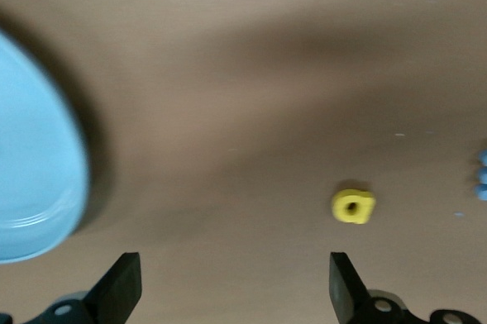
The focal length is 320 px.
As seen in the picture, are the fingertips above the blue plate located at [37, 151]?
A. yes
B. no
B
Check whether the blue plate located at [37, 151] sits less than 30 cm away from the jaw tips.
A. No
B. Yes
B
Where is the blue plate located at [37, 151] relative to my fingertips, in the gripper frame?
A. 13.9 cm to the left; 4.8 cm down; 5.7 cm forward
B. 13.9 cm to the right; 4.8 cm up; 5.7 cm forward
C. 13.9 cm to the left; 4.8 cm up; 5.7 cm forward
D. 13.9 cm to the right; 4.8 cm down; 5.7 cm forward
C
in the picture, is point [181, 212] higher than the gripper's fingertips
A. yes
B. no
A
